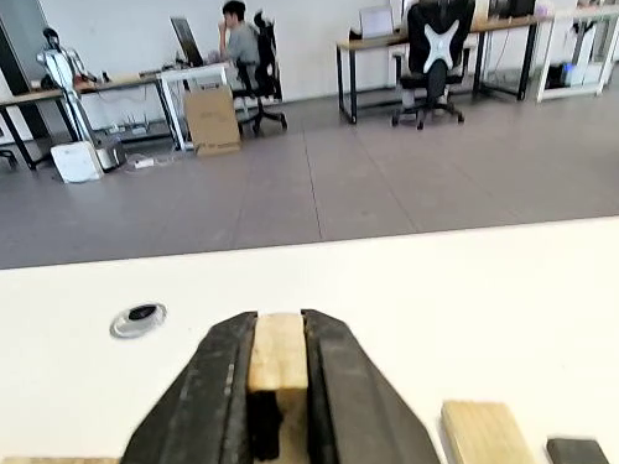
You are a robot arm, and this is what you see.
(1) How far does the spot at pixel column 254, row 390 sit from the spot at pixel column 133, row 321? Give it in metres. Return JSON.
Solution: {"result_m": 0.352}
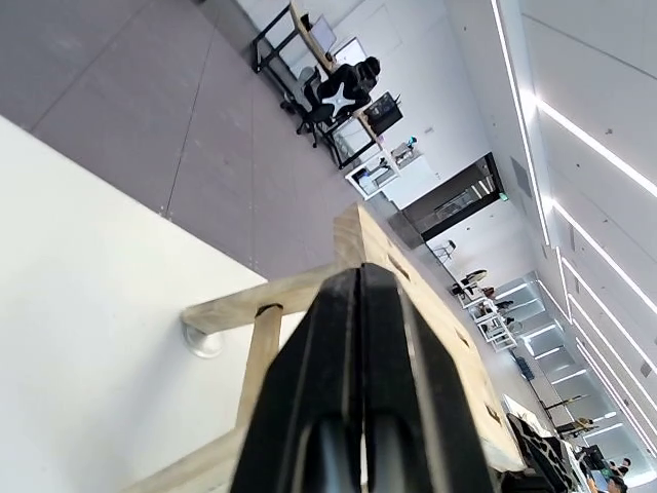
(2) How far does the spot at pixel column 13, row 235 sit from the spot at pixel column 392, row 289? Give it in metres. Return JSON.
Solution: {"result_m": 0.350}
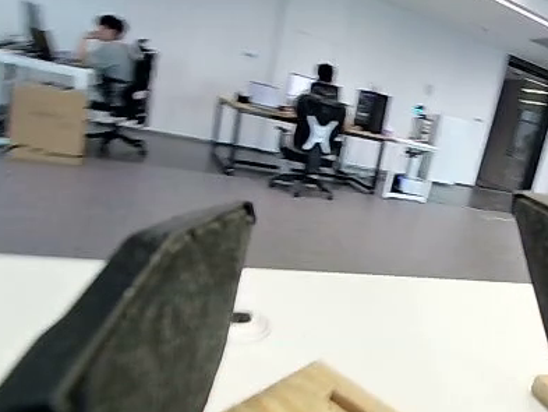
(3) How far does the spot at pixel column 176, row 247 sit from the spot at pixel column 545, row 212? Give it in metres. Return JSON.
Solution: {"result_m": 0.066}
